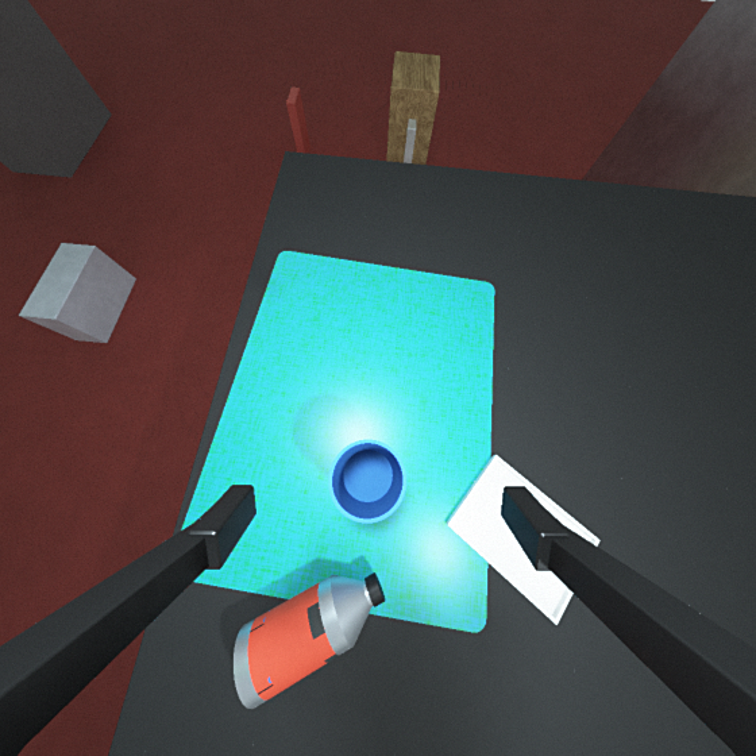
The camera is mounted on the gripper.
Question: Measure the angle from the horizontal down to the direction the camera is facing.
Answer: Approx. 72°.

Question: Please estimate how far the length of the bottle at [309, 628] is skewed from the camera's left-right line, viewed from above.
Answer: Approx. 26°.

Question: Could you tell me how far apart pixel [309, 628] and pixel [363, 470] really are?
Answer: Approx. 17.3 centimeters.

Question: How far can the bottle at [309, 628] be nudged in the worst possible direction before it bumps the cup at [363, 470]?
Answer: Approx. 7.0 centimeters.

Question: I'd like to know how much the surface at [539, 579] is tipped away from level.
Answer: Approx. 0°.

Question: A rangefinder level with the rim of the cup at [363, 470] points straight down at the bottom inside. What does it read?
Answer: Approx. 11.8 centimeters.

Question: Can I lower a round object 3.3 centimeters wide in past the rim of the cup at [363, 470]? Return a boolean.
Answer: True

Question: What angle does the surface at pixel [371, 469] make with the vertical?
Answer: Approx. 90°.

